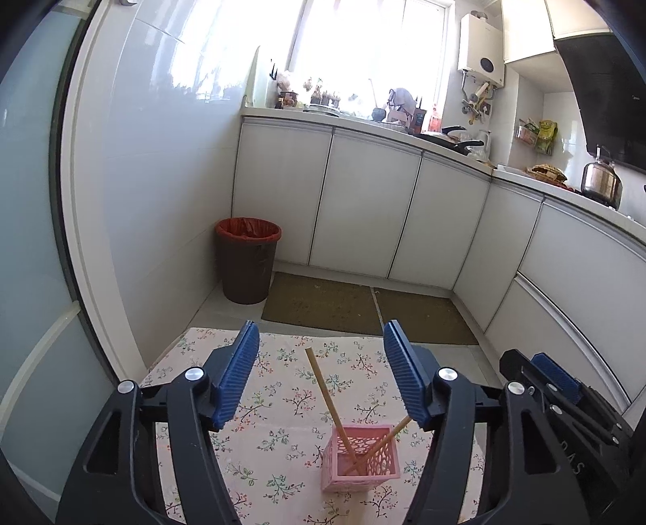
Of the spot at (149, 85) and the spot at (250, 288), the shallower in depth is the spot at (149, 85).
